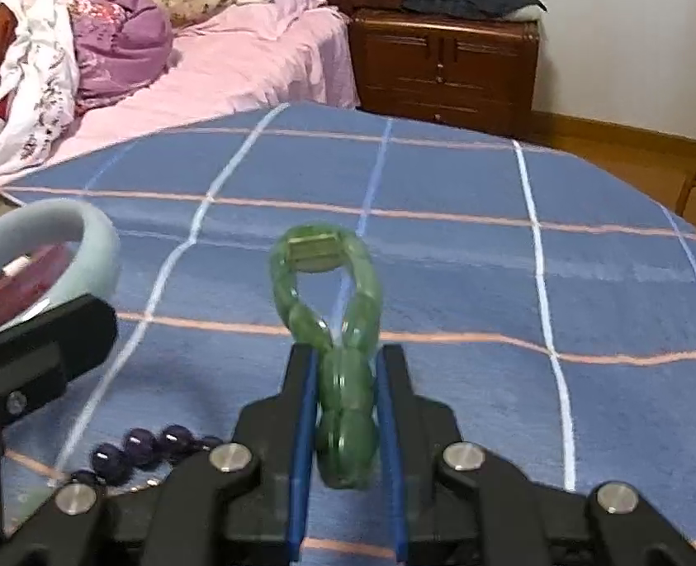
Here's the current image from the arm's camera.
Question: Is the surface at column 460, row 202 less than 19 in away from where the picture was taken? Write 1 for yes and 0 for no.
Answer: 1

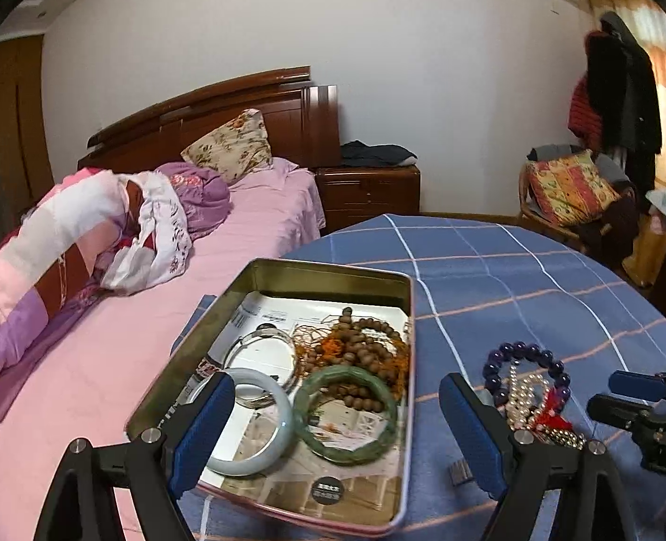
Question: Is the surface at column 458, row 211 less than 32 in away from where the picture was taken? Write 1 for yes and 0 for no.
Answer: 0

